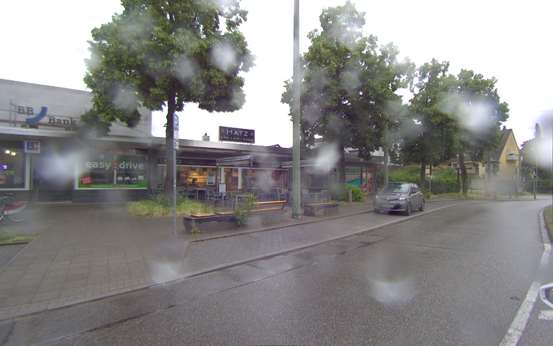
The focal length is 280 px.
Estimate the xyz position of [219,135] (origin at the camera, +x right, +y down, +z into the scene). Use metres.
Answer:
(-4.14, -2.68, 19.90)

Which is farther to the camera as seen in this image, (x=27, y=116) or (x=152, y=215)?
(x=27, y=116)

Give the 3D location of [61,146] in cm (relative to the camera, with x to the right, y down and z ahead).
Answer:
(-1233, -159, 1612)

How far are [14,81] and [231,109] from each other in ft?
38.5

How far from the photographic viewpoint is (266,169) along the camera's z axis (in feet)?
89.9

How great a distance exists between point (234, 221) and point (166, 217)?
3110 mm

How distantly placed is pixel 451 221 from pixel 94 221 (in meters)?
13.0

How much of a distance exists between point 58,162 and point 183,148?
7.32 m

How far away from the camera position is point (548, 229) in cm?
737

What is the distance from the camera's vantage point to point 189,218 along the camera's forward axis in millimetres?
8008

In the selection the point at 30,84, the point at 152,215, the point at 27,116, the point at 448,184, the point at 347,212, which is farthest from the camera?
the point at 448,184

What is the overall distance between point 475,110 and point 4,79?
35.9 metres

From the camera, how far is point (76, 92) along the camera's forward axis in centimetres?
1623

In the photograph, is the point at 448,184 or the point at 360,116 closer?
the point at 360,116

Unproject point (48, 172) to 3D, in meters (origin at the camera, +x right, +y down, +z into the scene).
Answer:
(-13.80, -0.16, 17.02)

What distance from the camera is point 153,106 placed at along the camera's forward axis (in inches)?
442

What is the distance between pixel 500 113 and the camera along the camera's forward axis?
26.5 metres

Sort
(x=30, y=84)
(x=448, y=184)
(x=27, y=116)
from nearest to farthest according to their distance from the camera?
(x=27, y=116)
(x=30, y=84)
(x=448, y=184)

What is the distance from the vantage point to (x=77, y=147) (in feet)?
54.1

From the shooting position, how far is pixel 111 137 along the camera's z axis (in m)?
16.1

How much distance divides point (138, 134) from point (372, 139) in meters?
15.4

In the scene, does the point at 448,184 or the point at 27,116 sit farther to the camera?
the point at 448,184

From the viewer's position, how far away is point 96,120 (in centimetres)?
1294
